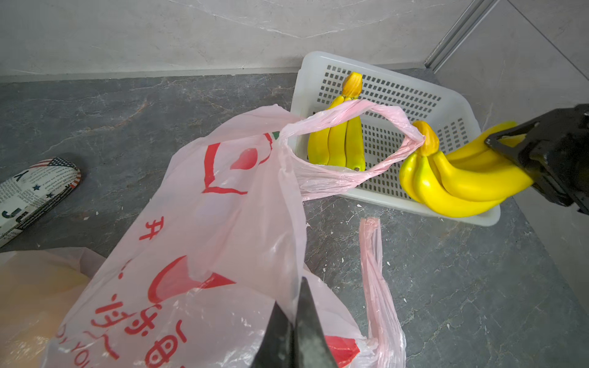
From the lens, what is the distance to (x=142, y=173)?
1.159ft

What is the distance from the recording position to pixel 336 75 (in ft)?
1.349

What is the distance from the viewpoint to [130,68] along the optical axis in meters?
0.432

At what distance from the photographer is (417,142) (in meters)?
0.223

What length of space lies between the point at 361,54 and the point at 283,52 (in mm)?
226

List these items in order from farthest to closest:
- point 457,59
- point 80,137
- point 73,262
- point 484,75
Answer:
point 457,59
point 484,75
point 80,137
point 73,262

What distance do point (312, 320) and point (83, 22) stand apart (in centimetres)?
55.3

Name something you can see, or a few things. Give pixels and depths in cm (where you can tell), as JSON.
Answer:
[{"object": "newsprint shoe", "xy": [35, 188]}, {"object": "floor", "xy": [478, 286], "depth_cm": 38.2}, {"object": "orange bag", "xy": [35, 296]}, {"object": "see-through pink bag", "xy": [223, 207]}]

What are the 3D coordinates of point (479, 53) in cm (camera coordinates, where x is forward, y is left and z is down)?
(56.5, -51.2, -31.5)

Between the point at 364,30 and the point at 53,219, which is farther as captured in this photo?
the point at 364,30

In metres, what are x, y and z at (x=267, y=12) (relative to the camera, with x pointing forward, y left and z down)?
(0.419, 0.054, -0.311)

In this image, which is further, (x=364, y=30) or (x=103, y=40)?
(x=364, y=30)

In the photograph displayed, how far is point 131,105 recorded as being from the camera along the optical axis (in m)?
0.398

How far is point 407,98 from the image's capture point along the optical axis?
17.56 inches

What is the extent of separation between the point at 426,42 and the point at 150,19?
693 mm

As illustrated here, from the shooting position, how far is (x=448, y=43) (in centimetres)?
60.4

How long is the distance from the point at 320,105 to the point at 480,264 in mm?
435

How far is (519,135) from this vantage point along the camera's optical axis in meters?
0.237
